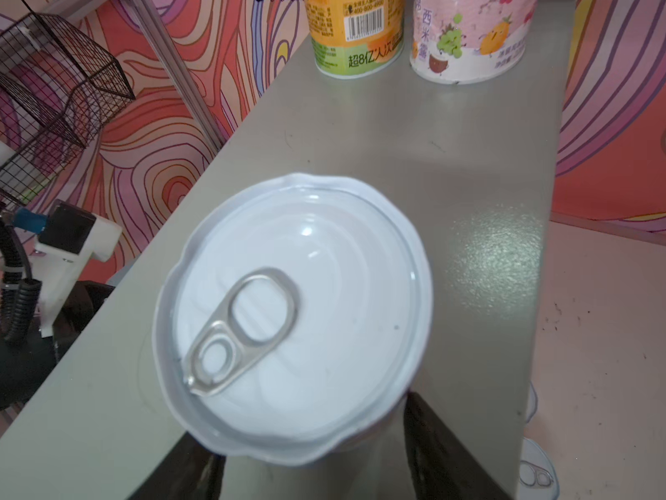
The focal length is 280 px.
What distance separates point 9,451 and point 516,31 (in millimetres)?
346

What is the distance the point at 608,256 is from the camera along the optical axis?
0.486 m

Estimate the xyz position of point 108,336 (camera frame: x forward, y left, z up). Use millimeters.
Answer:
(146, 126, -45)

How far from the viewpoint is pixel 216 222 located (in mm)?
94

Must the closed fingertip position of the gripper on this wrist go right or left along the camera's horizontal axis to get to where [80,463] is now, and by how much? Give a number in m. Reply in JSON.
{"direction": "left", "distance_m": 0.105}

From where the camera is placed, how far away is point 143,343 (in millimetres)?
141

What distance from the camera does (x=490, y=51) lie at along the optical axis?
0.182 metres

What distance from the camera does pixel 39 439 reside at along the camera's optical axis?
124mm

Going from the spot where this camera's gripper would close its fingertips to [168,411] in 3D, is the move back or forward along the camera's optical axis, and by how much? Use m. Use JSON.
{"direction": "forward", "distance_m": 0.029}

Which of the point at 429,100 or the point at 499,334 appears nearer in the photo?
the point at 499,334

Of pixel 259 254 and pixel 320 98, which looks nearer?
pixel 259 254

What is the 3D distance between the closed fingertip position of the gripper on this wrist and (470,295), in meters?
0.083

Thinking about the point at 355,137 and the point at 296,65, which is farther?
the point at 296,65

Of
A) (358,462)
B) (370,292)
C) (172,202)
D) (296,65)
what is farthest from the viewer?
(172,202)

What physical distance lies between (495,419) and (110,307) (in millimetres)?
197

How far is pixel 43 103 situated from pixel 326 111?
0.571 metres

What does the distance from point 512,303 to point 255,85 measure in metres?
0.670

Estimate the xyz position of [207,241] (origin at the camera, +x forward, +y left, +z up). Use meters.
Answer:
(0.091, 0.043, 0.003)

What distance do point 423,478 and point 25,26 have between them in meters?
0.719

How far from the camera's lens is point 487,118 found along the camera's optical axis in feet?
0.588

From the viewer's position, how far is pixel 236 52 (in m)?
0.575

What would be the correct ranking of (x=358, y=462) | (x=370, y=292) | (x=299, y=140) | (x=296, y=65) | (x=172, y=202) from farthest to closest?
1. (x=172, y=202)
2. (x=296, y=65)
3. (x=299, y=140)
4. (x=358, y=462)
5. (x=370, y=292)

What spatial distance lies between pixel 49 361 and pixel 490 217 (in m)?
0.312

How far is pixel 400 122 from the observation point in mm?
191

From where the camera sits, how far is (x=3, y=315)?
0.180m

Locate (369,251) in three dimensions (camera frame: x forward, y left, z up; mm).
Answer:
(77, -9, 0)

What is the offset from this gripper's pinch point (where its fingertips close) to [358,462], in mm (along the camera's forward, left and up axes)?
(11, -18, -24)
